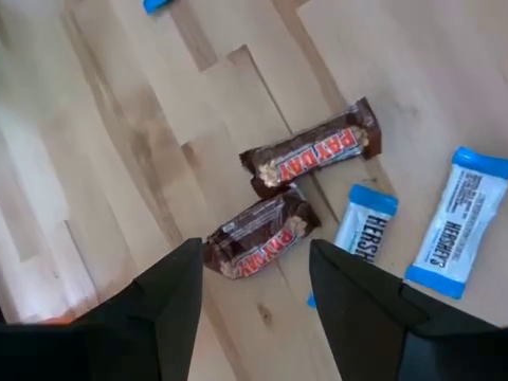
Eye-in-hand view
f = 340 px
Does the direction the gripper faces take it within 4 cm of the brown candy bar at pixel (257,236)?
no

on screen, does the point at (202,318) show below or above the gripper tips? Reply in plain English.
In the picture, the point at (202,318) is below the gripper tips.

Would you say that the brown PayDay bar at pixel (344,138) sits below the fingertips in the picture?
No.

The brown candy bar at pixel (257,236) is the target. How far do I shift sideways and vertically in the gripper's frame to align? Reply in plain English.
To line the gripper up with the brown candy bar at pixel (257,236) in its own frame, it should move 1.2 cm right and 6.0 cm down.

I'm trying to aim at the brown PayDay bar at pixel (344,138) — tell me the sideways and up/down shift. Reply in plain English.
In its own frame, the gripper should go toward the brown PayDay bar at pixel (344,138) by 6.9 cm right and 1.2 cm up.

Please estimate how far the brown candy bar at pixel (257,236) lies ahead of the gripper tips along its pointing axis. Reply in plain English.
To be level with the brown candy bar at pixel (257,236), the gripper must still advance 13.0 cm.

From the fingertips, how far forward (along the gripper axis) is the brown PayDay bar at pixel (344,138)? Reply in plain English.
Along the tool axis, the brown PayDay bar at pixel (344,138) sits beyond the tool tip by 13.3 cm.

